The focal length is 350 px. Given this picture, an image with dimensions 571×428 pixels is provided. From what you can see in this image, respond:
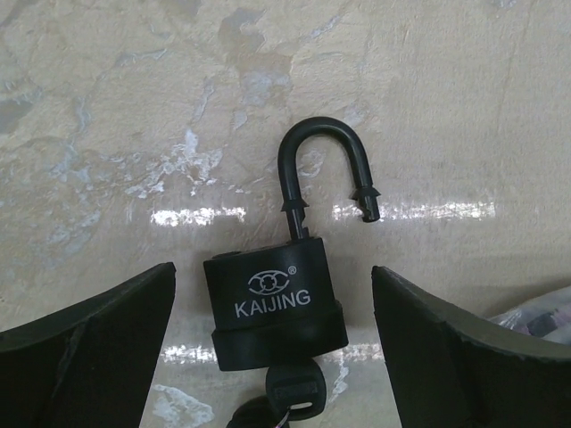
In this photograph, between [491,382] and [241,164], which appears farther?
[241,164]

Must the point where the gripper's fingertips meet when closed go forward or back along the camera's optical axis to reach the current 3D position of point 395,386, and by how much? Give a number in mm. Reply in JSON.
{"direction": "back", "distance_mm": 33}

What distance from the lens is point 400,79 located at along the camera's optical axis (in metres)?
0.162

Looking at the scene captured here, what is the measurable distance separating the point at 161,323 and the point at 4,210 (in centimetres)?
11.0

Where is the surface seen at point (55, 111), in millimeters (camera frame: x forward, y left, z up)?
(169, 115, 51)

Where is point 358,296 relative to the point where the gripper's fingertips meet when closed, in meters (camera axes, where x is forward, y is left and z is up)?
(0.019, -0.040, -0.014)

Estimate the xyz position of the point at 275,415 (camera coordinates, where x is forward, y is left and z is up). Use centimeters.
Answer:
(15.6, 0.7, -9.0)

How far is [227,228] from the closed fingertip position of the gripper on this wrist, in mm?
36

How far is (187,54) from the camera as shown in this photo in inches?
6.51

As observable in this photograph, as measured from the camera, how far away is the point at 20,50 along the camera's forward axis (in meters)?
0.168

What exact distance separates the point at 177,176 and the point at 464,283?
0.484 feet

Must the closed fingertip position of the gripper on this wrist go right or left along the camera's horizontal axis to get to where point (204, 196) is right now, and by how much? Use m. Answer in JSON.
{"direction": "left", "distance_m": 0.034}

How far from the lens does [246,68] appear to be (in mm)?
165

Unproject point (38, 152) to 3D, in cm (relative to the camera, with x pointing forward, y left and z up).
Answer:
(17.0, 12.5, 3.2)

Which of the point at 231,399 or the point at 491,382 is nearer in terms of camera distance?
the point at 491,382

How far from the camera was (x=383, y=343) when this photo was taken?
0.131 meters

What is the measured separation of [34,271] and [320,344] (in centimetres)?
14.6

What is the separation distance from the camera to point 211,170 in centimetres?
16.7

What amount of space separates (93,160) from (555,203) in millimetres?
223

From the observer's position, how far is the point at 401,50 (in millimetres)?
162

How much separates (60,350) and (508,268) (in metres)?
0.178

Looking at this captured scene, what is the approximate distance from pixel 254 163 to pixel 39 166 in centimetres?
10.7

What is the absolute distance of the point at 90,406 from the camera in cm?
8.5

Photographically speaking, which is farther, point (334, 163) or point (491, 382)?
point (334, 163)

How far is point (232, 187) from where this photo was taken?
0.549ft
